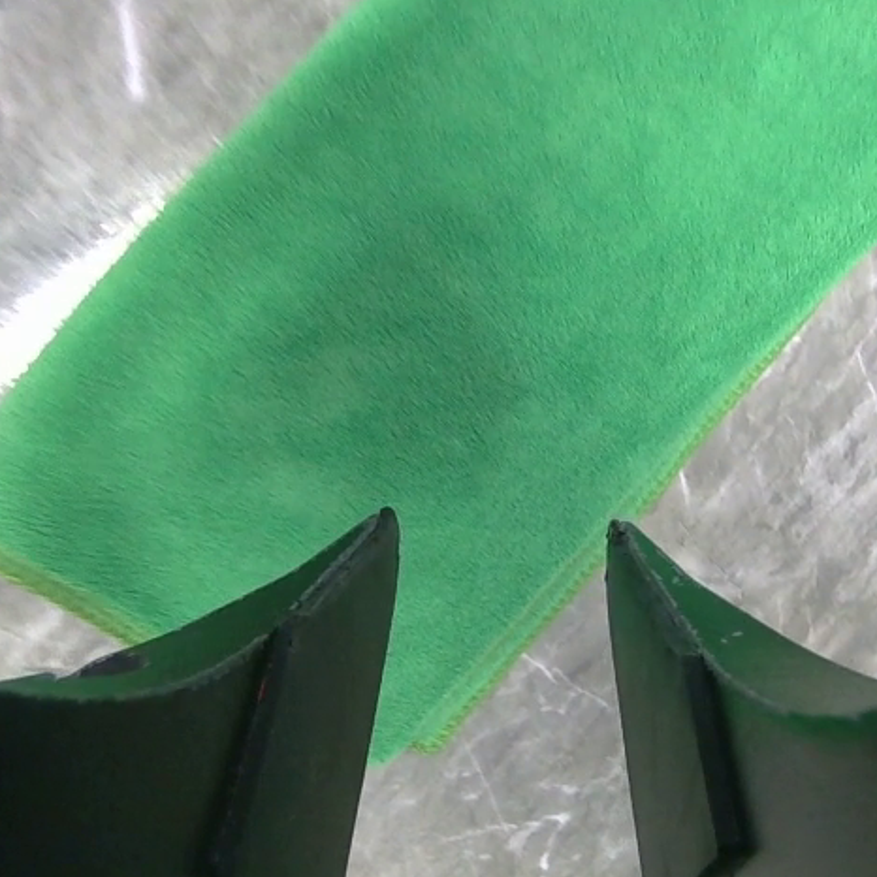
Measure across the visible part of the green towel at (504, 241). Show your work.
True size ≈ 14.7 cm
Edges: (305, 63), (710, 427)
Size in the image = sqrt((710 - 305)^2 + (427 - 63)^2) = 545 px
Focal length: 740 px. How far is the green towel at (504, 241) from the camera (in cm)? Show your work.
Distance = focal length * true size / size in the image = 740 * 14.7 / 545 = 20.0 cm
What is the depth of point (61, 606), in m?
0.190
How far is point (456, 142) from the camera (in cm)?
18.2
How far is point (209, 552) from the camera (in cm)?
19.8
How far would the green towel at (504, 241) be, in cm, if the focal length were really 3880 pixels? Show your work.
Distance = focal length * true size / size in the image = 3880 * 14.7 / 545 = 104.7 cm
